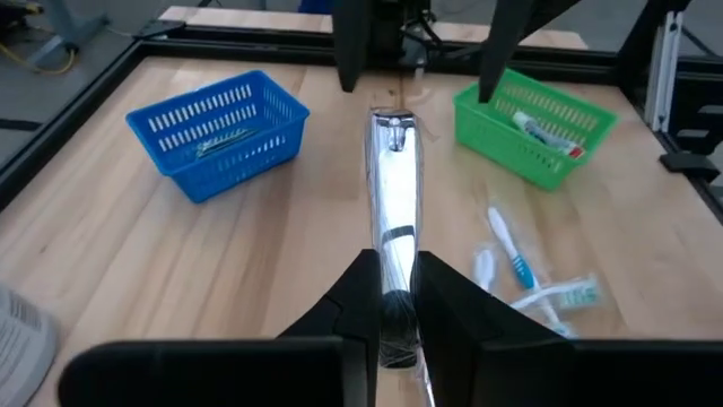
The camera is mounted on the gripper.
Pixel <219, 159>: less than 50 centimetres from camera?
Yes.
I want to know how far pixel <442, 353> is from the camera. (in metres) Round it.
0.08
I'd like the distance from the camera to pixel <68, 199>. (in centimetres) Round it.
36
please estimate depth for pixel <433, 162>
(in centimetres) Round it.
42
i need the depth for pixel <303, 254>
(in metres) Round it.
0.33
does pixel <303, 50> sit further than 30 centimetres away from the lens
Yes.
